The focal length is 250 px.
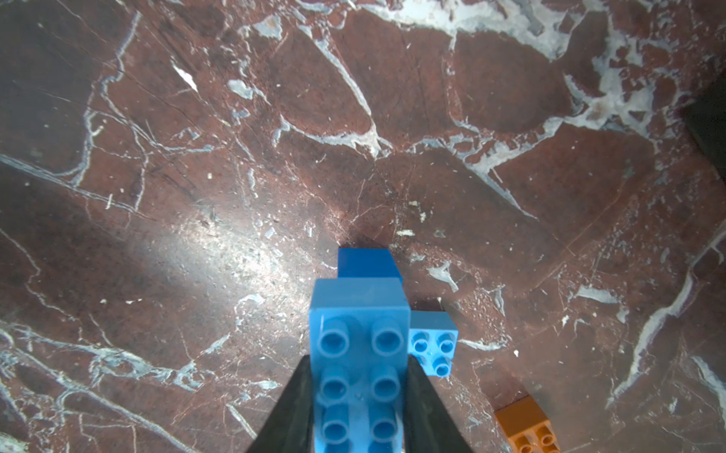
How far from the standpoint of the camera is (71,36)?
124 mm

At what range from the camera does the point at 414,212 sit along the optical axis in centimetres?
15.6

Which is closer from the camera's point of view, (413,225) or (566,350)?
(413,225)

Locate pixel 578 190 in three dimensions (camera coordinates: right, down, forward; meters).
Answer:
(0.139, -0.019, 0.159)

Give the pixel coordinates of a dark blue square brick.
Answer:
(367,263)

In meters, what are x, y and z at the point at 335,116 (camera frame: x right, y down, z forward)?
(-0.012, -0.054, 0.140)

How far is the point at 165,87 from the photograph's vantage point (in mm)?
132

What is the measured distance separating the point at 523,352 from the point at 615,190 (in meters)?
0.119

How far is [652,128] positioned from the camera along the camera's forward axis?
152 mm

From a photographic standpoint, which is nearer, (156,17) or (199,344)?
(156,17)

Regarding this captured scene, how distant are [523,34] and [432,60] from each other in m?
0.051

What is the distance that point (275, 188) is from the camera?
5.82 inches

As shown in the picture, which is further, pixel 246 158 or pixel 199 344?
pixel 199 344

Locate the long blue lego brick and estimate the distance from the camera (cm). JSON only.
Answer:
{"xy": [360, 353], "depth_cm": 8.0}

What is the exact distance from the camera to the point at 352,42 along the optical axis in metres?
0.132

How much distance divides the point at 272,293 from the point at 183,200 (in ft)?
0.239

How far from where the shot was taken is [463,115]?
0.473 feet

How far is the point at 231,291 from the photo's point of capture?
0.162 meters

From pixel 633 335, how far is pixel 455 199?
0.580 ft

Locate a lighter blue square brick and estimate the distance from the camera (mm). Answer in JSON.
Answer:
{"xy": [433, 342], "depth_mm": 158}
